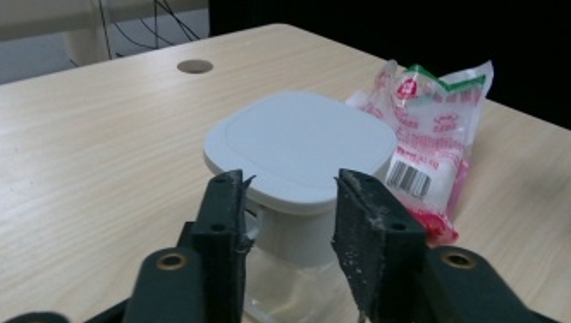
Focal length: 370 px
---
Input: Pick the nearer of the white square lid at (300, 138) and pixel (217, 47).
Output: white square lid at (300, 138)
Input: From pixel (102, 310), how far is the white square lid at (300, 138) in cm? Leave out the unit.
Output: 15.5
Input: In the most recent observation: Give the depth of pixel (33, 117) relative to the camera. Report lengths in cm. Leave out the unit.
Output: 36.9
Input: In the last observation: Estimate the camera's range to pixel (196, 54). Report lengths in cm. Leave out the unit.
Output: 55.2
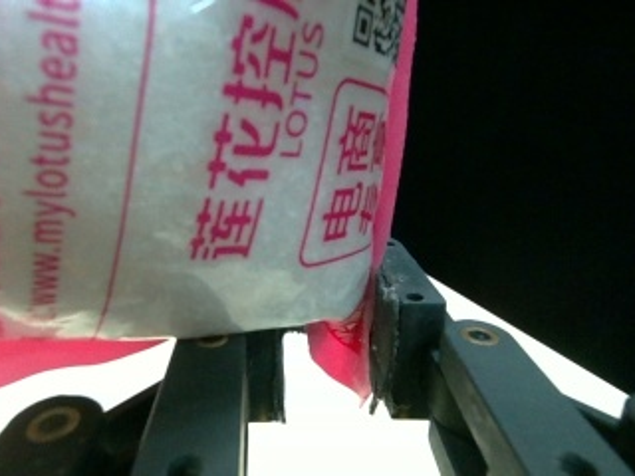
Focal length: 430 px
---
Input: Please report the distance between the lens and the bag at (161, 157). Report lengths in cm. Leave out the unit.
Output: 5.1
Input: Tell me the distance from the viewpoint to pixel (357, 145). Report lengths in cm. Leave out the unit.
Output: 6.5
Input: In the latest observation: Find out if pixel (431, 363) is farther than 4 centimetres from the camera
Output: yes
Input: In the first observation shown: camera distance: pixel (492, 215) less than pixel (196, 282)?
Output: no
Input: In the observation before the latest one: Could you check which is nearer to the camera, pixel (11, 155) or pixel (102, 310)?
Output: pixel (102, 310)
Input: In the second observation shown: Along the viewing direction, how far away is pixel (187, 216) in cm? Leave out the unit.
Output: 5.6
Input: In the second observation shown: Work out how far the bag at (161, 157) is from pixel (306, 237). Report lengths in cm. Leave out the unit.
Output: 2.5
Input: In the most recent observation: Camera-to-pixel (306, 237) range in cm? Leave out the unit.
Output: 6.7
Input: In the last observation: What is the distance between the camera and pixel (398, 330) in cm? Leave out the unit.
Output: 7.5
